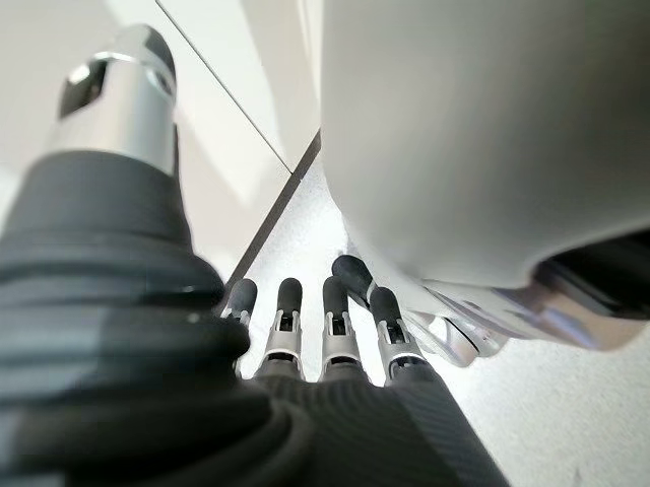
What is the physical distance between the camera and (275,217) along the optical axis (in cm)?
56.8

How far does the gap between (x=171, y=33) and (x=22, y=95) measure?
0.12m

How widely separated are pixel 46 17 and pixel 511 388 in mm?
664

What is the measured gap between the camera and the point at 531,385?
48.1 centimetres

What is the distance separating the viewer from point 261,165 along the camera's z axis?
1.518ft

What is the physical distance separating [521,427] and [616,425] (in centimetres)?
14.0

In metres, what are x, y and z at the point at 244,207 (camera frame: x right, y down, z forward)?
(-0.088, -0.030, 0.475)

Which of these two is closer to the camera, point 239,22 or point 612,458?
point 239,22

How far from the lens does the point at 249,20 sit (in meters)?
0.33

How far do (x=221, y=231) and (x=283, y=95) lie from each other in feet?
0.68

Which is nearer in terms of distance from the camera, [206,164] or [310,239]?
[206,164]

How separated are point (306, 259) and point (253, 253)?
94 mm

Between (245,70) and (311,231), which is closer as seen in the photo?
(245,70)

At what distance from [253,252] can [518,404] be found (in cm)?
46.6

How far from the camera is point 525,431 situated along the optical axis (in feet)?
1.54

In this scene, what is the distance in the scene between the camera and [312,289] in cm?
54.3

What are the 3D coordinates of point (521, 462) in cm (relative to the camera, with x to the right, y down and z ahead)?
(31.4, 33.6, 46.4)

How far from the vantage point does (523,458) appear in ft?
1.52

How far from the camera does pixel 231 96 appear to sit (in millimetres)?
360

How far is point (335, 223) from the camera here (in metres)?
0.56

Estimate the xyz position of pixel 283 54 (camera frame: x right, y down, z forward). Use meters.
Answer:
(-0.023, -0.215, 0.397)
